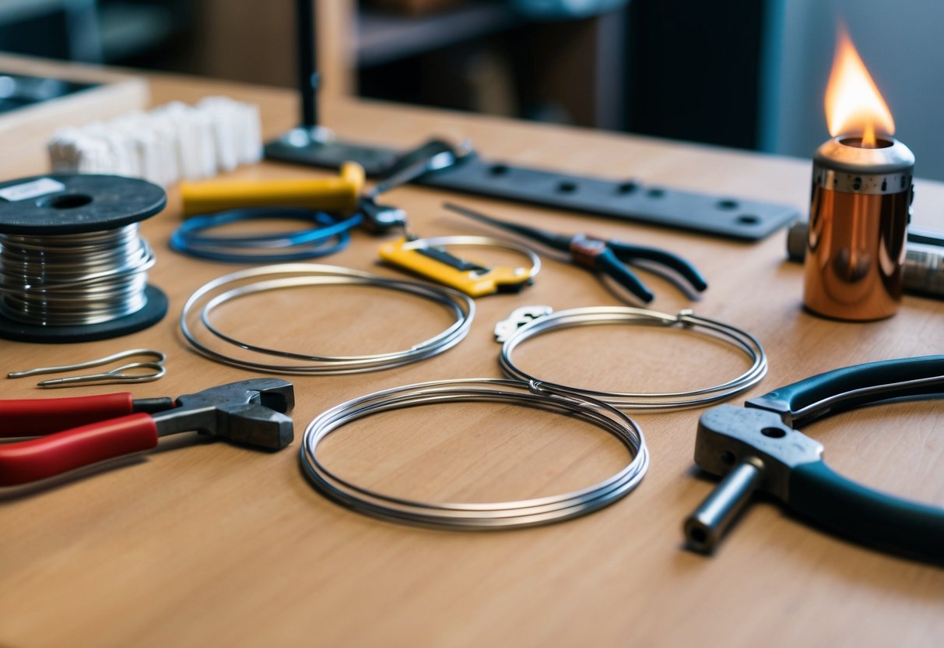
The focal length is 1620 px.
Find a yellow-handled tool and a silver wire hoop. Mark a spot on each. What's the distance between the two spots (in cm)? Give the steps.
Yellow-handled tool: at (277, 194), depth ≈ 77.4 cm
Silver wire hoop: at (475, 511), depth ≈ 52.5 cm
Offset across the image ≈ 15.5 cm
Depth offset = 77.4 − 52.5 = 24.9 cm
Straight-line distance = √(offset across the image² + depth offset²) = √(15.5² + 24.9²) = 29.3 cm
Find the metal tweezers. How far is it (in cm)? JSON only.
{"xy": [103, 377], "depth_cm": 60.6}
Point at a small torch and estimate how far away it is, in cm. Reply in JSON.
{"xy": [858, 200], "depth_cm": 63.1}
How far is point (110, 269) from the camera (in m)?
0.638
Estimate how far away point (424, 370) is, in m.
0.619
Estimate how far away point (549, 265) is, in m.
0.717
